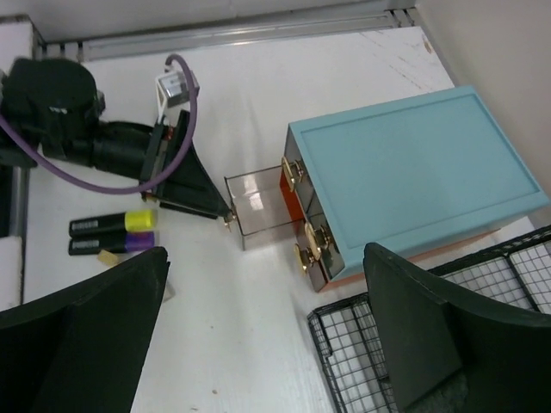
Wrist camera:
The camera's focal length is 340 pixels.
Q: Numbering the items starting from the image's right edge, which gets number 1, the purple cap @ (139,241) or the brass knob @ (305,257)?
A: the brass knob
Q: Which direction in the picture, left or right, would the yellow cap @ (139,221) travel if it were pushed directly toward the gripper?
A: right
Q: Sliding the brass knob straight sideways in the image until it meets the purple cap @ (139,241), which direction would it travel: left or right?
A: left
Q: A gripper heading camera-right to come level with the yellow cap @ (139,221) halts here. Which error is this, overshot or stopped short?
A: overshot
